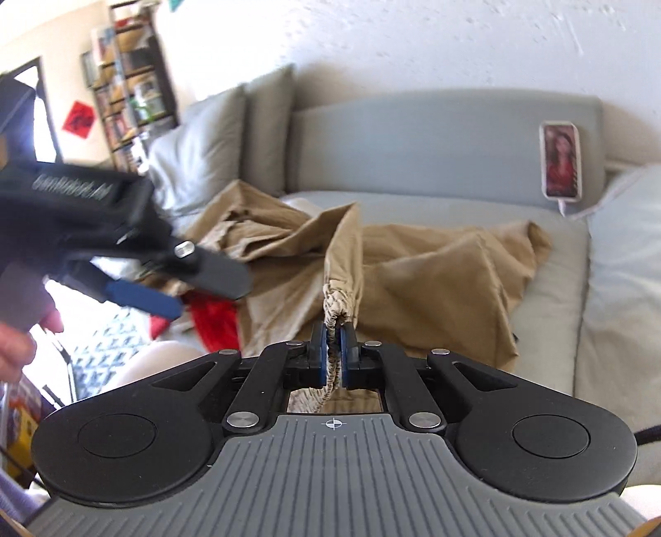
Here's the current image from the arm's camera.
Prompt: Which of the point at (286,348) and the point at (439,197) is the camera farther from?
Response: the point at (439,197)

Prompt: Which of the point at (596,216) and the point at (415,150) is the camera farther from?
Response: the point at (415,150)

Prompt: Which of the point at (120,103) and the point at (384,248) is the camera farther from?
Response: the point at (120,103)

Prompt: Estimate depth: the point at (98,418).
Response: around 4.7 centimeters

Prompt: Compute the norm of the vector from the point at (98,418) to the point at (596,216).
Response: around 65.5 centimeters

